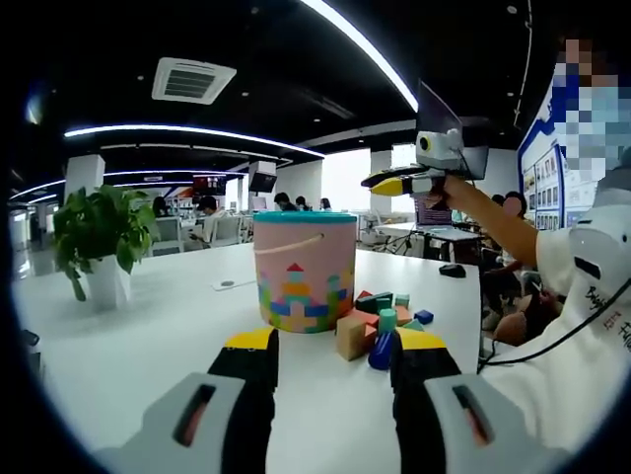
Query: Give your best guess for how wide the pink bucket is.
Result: ~17.0 cm
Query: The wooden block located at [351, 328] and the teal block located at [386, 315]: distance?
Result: ~8.6 cm
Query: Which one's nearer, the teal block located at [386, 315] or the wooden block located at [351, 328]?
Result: the wooden block
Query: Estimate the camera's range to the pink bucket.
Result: ~31.1 cm
